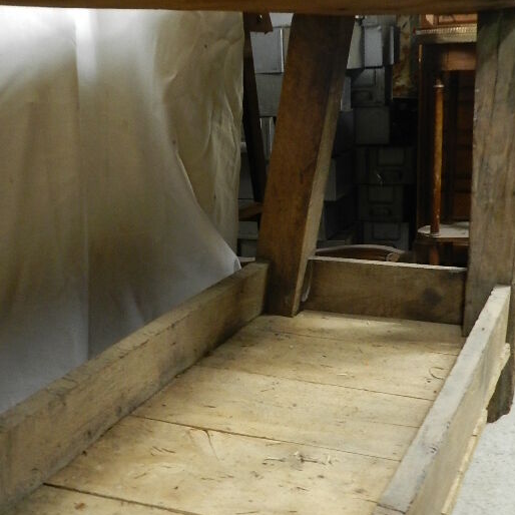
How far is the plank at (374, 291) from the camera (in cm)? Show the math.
Opposite edges: (307, 282), (464, 295)
Real span: about 32.3 cm
Apparent span = sqrt((464 - 307)^2 + (295 - 282)^2) = 158 px
Focal length: about 830 px
Depth = focal length * real span / apparent span = 830 * 32.3 / 158 = 169.7 cm
